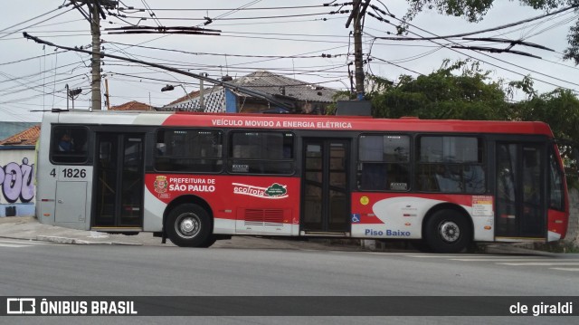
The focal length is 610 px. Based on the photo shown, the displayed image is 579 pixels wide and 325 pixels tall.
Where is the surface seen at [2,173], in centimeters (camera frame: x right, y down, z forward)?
(-1504, 57, 3219)

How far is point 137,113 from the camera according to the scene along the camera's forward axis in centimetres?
1538

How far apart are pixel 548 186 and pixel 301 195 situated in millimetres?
5946

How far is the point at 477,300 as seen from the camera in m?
8.12

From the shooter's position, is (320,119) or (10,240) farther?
(10,240)

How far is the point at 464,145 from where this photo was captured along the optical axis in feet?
49.1

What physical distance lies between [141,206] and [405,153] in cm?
654

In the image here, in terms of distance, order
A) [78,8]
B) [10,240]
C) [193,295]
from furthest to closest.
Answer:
[78,8]
[10,240]
[193,295]

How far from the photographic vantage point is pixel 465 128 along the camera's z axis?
14.9 metres

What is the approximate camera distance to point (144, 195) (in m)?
14.9

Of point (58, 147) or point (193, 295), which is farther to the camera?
point (58, 147)

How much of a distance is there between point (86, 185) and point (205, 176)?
9.48 ft

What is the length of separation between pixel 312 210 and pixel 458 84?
11394 mm

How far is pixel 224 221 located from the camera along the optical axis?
14.9 metres

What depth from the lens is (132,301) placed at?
25.4 ft

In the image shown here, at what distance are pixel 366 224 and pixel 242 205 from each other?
3.04 metres

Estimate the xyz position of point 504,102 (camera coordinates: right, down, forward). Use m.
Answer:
(8.11, -2.25, 23.19)

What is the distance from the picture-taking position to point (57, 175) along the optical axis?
14.9 metres

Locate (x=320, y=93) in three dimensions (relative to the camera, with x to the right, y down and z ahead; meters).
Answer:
(2.16, -4.75, 42.44)

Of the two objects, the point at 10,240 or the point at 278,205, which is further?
the point at 10,240

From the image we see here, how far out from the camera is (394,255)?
44.5 feet

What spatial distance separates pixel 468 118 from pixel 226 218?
9.92 m

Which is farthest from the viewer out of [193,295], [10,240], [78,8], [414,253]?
[78,8]
